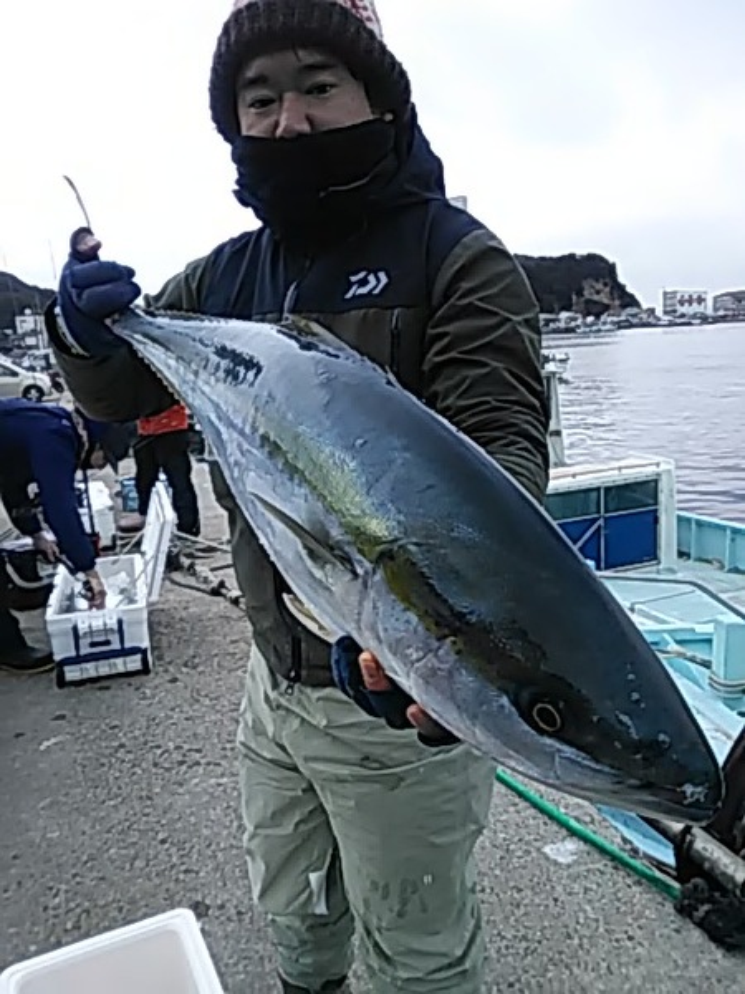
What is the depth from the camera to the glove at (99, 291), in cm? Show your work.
Edge pixels: (99, 241), (72, 345)
Actual size across the view ≈ 11.5 cm
Apparent size = √((99 - 72)² + (345 - 241)²) = 107 px
Focal length ≈ 800 px
Depth = focal length · actual size / apparent size = 800 · 11.5 / 107 = 86.0 cm
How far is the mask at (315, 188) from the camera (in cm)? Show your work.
Edge pixels: (232, 160), (397, 160)
Actual size across the view ≈ 19.0 cm
Apparent size = 397 - 232 = 165 px
Depth = focal length · actual size / apparent size = 800 · 19.0 / 165 = 92.1 cm
